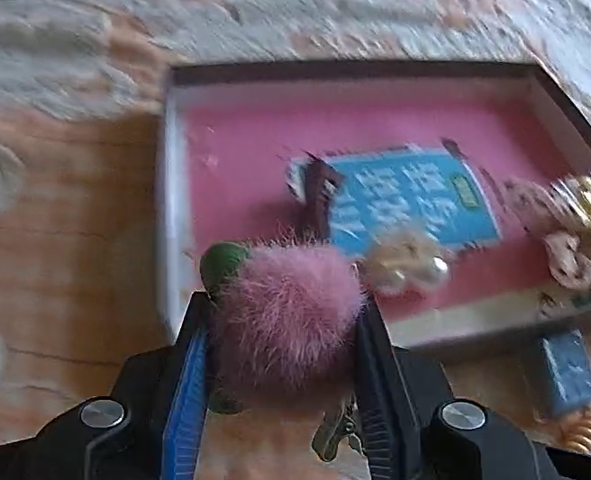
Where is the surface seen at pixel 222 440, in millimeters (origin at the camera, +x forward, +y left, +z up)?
(243, 33, -93)

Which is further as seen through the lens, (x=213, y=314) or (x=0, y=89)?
(x=0, y=89)

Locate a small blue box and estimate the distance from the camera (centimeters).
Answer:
[569, 370], 26.1 centimeters

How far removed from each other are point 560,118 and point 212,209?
279 millimetres

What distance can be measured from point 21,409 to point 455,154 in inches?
12.60

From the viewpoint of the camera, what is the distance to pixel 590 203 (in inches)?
12.18

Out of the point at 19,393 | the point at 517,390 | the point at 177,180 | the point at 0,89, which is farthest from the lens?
the point at 0,89

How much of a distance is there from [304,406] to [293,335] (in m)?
0.015

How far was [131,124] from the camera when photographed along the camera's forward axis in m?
0.371

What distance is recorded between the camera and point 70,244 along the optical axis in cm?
30.1

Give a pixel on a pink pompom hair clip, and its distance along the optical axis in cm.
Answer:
(286, 330), 10.7 cm

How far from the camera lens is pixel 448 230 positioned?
334 mm

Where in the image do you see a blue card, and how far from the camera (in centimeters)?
(407,203), 34.3 centimeters

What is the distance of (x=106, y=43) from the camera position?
42.6 centimetres

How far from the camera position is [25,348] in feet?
0.841

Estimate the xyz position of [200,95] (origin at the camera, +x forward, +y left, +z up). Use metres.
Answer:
(0.380, 0.067, 0.102)

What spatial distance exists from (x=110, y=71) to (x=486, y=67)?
0.302 meters

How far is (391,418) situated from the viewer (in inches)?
3.23

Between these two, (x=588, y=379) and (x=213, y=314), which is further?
(x=588, y=379)

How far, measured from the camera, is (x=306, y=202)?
325 mm

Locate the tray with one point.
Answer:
[182,145]
